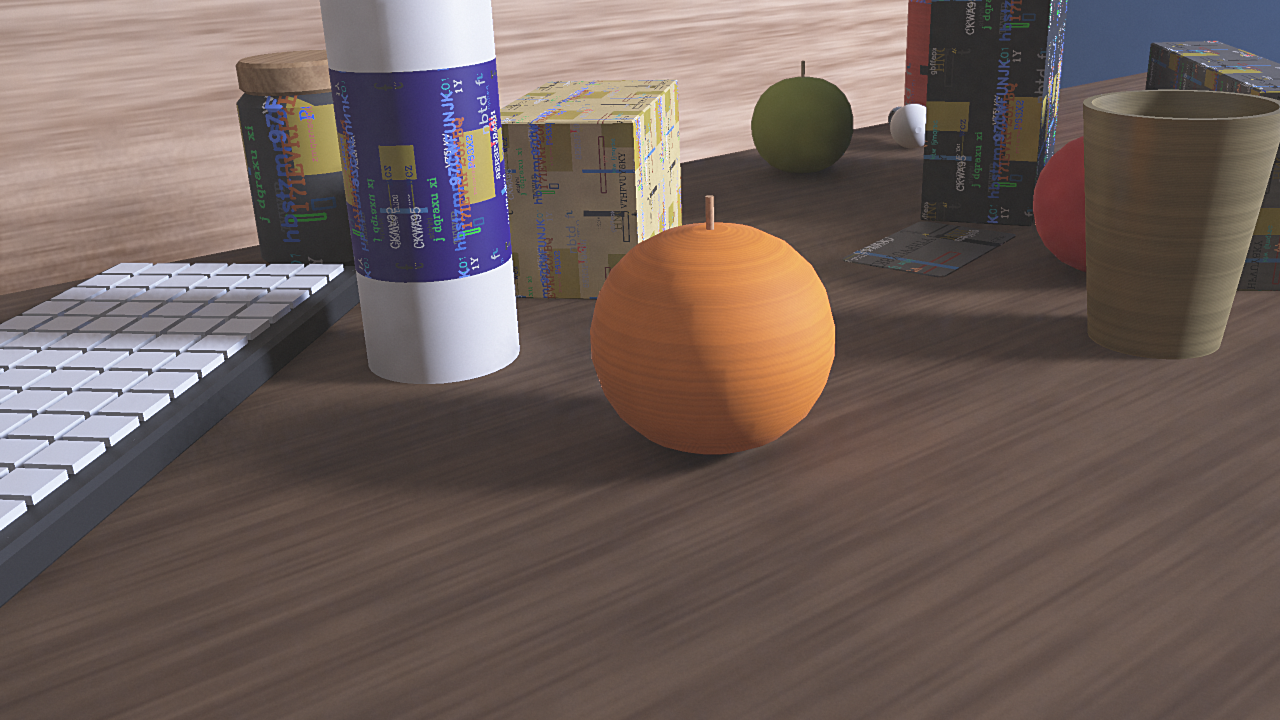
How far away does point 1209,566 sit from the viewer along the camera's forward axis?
29.6 cm

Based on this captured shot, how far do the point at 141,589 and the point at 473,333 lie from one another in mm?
160

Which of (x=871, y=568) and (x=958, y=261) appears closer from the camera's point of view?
(x=871, y=568)

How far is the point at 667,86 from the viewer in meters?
0.58

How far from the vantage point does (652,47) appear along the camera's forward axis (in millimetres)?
1175

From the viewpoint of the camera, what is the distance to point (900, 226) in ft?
2.02

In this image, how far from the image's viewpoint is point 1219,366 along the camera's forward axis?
41.9 centimetres

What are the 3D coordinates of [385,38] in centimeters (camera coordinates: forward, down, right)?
(38.8, -10.8, -8.6)

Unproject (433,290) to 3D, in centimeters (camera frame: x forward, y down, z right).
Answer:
(42.1, -2.5, -7.5)

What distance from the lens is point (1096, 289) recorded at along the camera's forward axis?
0.44 metres

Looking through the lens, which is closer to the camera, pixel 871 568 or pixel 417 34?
pixel 871 568

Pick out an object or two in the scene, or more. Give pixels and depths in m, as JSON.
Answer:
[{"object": "box", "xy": [588, 179], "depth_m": 0.500}, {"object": "cup", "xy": [1171, 213], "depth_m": 0.403}]

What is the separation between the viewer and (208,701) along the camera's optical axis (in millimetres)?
261

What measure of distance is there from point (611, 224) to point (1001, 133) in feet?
0.74

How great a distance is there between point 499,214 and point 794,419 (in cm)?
14.7

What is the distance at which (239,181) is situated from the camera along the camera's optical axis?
37.88 inches

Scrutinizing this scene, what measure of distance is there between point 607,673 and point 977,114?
428 millimetres
